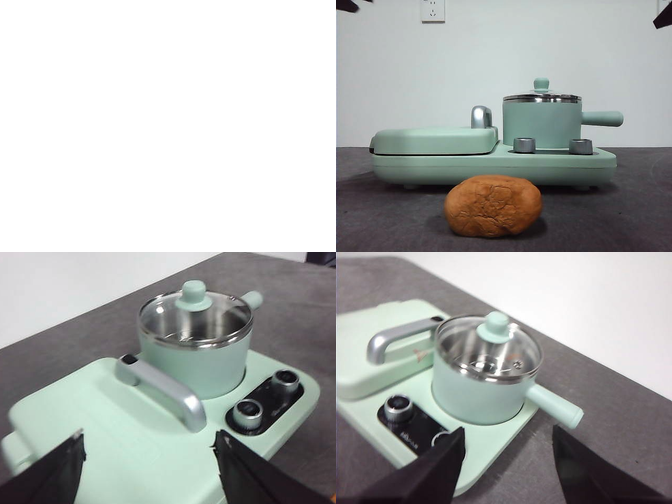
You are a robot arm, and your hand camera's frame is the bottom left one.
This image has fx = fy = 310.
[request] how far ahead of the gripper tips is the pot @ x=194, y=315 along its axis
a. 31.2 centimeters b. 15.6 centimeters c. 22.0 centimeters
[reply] a. 31.2 centimeters
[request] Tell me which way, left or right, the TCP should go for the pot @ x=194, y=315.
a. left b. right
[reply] b. right
